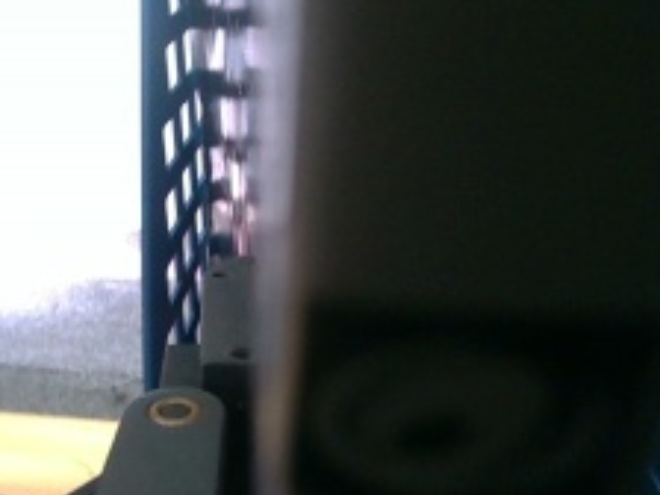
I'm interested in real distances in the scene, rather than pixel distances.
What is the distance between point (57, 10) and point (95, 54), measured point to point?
0.14 m
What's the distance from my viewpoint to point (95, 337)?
1.45 m
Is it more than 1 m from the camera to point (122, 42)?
yes
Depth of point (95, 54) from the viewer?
1.56 m
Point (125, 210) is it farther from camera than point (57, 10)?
yes
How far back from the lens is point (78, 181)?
1.72 m
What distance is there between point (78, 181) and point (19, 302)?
0.38 m
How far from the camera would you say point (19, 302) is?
1.56 m
